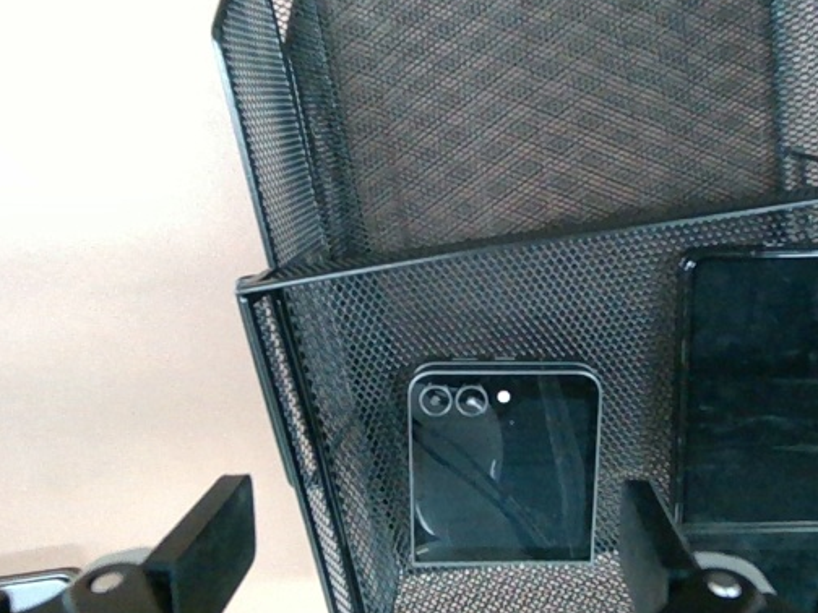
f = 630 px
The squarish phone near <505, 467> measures 7 centimetres across.
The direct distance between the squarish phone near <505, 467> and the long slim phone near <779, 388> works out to 11 centimetres.
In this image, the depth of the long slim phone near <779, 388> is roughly 23 centimetres.
